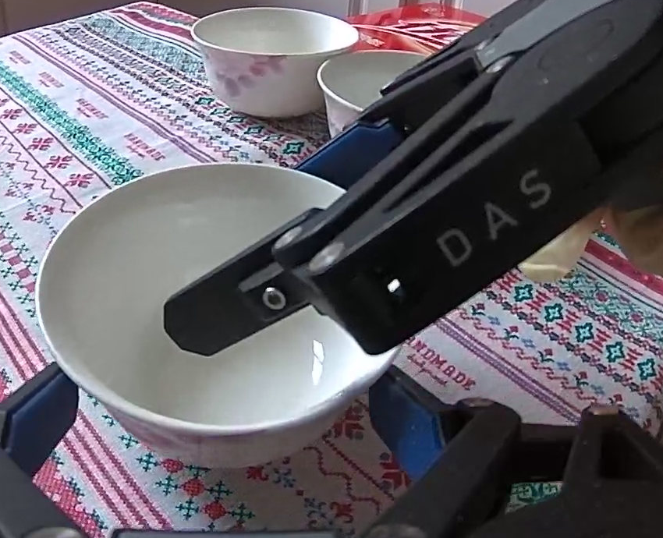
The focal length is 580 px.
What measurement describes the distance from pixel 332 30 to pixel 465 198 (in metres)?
0.34

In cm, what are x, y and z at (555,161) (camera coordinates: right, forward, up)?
(3.6, 8.5, 1.6)

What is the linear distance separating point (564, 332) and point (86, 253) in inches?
8.17

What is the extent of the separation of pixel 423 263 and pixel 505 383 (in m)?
0.16

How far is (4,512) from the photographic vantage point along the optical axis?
0.196ft

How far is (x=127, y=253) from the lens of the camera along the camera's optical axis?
0.18 metres

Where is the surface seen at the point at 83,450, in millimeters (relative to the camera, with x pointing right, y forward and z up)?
(-83, 181, -64)

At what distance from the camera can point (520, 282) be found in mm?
279

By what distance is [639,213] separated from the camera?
0.14m

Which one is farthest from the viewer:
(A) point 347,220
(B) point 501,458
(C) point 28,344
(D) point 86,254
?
(C) point 28,344

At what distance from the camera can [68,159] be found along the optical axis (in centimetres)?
31.8

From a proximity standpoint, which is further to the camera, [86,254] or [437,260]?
[86,254]

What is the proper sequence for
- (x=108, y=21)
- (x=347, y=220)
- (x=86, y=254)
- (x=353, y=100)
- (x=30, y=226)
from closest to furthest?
(x=347, y=220) → (x=86, y=254) → (x=30, y=226) → (x=353, y=100) → (x=108, y=21)

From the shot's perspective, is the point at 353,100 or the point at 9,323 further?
the point at 353,100

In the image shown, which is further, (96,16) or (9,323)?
(96,16)

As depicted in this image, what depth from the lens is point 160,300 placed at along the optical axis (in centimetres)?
18.0

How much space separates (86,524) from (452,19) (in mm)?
660

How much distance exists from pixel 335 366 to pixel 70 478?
0.317 ft

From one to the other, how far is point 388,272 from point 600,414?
49 millimetres

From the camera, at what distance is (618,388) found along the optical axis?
0.23 m

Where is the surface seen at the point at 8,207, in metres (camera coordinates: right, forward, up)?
(-0.171, 0.275, 0.032)

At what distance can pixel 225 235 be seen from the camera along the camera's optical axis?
0.19m

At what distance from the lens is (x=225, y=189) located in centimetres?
19.4
